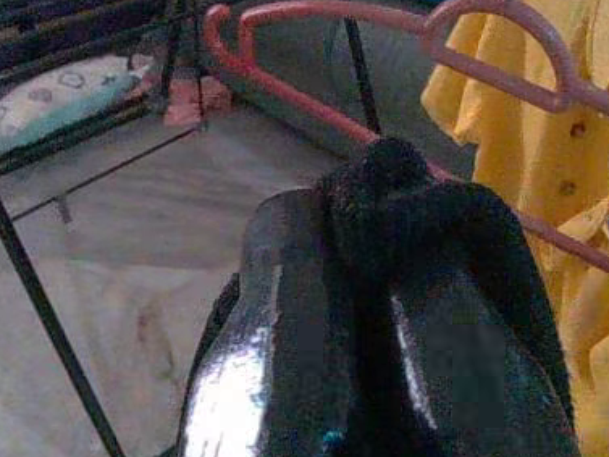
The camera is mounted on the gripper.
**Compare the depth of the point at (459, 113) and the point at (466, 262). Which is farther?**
The point at (459, 113) sits farther back.

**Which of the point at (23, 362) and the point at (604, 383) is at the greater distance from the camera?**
That's the point at (23, 362).

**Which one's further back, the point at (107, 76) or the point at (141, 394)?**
Probably the point at (107, 76).

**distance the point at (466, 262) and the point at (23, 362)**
Around 42.5 inches, point to point.

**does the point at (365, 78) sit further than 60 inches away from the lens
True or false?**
false

